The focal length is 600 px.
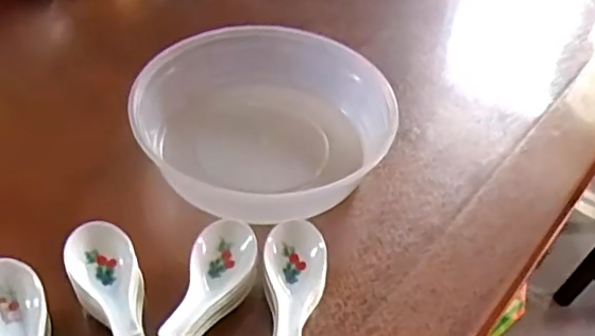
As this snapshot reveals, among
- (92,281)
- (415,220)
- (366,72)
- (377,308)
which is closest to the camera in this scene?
(92,281)

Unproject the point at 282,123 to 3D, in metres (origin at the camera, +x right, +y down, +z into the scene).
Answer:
(-0.015, -0.044, 0.602)

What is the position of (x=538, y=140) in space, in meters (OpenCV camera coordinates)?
(0.257, -0.029, 0.642)

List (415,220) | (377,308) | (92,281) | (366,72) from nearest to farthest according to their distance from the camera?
(92,281), (377,308), (415,220), (366,72)

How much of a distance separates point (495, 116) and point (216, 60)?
309 mm

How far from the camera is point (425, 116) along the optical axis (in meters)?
0.648

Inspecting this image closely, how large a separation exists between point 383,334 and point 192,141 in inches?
10.10

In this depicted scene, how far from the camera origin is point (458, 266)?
19.99 inches

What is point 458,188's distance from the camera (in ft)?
1.887

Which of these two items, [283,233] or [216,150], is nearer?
[283,233]

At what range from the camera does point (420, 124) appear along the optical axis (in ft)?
2.089

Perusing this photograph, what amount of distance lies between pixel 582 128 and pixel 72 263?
533 millimetres

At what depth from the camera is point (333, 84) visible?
2.009 ft

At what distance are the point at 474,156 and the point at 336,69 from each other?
16.6 centimetres

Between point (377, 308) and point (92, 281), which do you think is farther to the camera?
point (377, 308)

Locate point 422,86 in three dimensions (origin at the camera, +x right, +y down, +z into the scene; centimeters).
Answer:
(14.1, -9.2, 68.1)

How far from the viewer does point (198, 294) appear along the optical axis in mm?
430

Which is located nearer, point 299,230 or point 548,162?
point 299,230

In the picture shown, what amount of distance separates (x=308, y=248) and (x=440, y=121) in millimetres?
255

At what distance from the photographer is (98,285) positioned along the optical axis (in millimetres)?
436

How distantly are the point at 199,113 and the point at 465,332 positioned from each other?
12.38 inches

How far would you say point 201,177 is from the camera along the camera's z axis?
56.8 centimetres

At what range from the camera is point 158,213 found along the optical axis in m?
0.580
